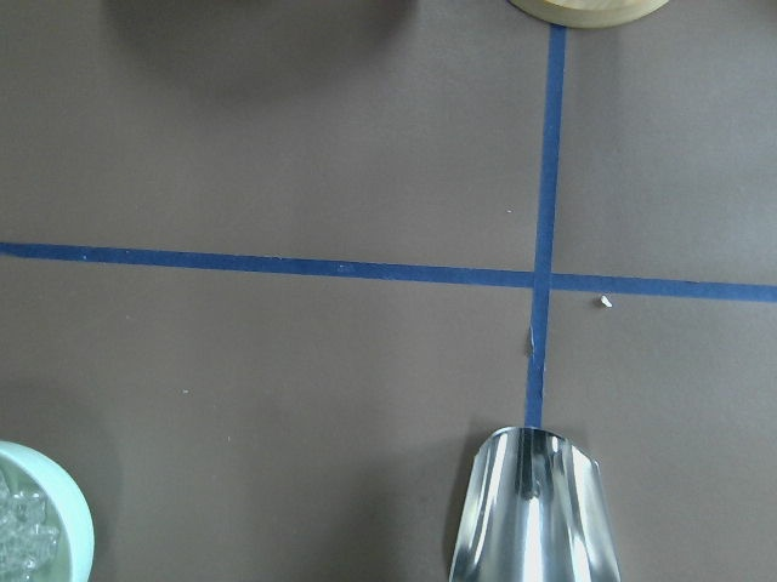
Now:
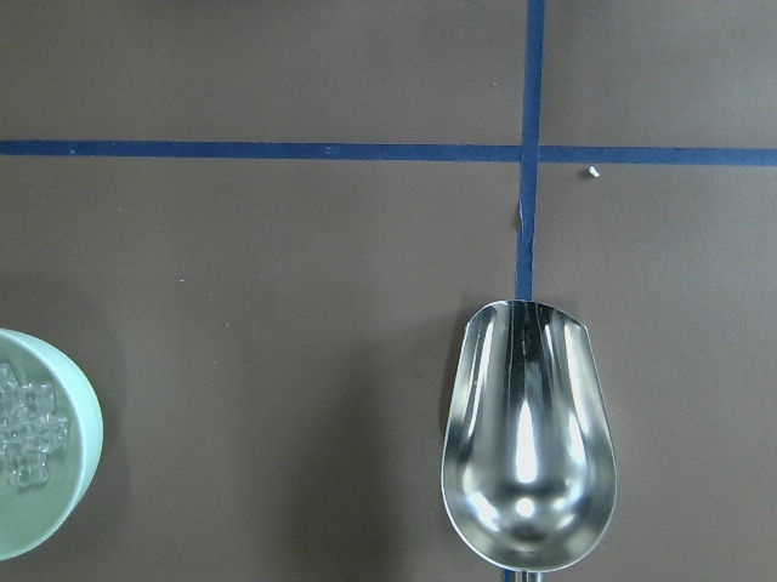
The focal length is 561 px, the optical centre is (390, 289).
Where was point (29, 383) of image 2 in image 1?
[21, 492]
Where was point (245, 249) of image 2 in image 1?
[252, 362]
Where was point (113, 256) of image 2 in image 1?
[117, 363]
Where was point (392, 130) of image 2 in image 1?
[406, 251]
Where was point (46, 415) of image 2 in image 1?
[36, 525]
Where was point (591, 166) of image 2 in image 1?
[603, 296]
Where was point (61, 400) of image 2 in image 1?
[52, 511]
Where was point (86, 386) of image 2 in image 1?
[79, 498]
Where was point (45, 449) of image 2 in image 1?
[31, 563]
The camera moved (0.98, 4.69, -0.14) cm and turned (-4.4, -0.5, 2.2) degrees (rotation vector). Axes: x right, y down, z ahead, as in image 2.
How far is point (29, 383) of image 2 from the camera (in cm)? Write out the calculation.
Match in image 1: (21, 492)
Lens distortion: small
Without the rotation = (21, 492) rotated by (4.4, 0.5, -2.2) degrees = (44, 457)
Shift in y = 457 - 383 = 74 px
Pixels from centre = 457 - 289 = 168 px
Depth = (focal length · move down - pixels from centre · move ahead) / shift = (561 · 4.69 - 168 · (-0.14)) / 74 = (2631.09 - (-23.52)) / 74 = 2654.61 / 74 = 35.9 cm
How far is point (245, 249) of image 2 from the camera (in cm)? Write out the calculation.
Match in image 1: (252, 362)
Lens distortion: small
Without the rotation = (252, 362) rotated by (4.4, 0.5, -2.2) degrees = (260, 324)
Shift in y = 324 - 249 = 75 px
Pixels from centre = 324 - 289 = 35 px
Depth = (focal length · move down - pixels from centre · move ahead) / shift = (561 · 4.69 - 35 · (-0.14)) / 75 = (2631.09 - (-4.9)) / 75 = 2635.99 / 75 = 35.1 cm
